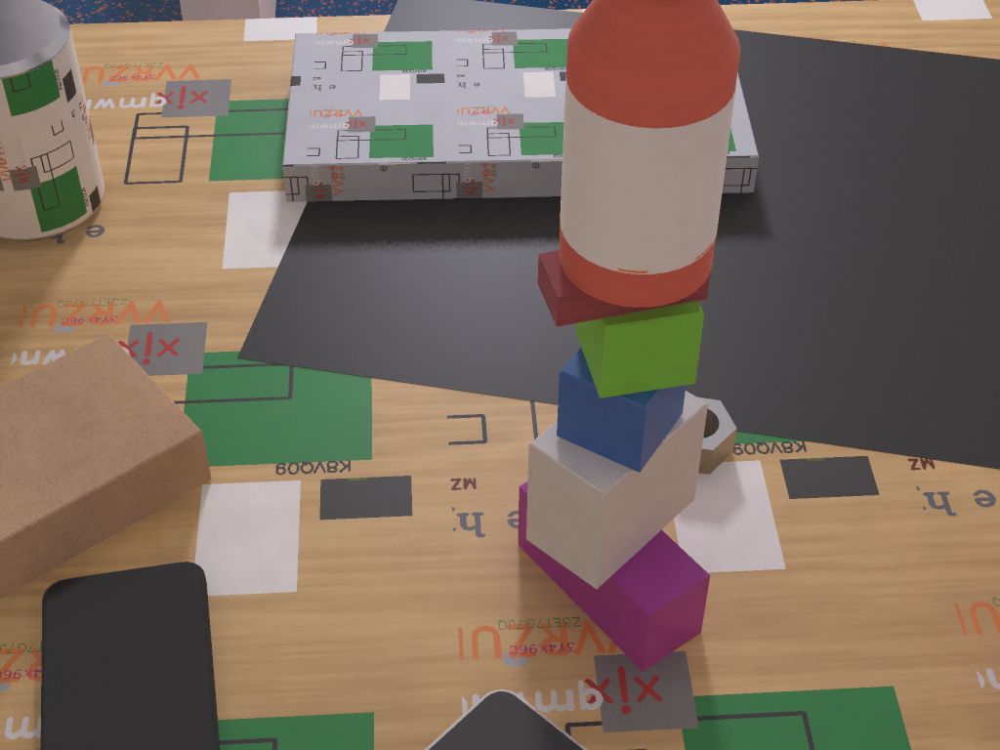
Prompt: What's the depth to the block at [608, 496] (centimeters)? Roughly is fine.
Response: 60 centimeters

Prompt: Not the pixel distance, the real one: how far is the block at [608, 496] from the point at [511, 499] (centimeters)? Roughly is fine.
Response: 13 centimeters

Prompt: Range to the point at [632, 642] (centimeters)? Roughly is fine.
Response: 65 centimeters

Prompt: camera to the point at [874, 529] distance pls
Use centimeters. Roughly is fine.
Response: 71 centimeters

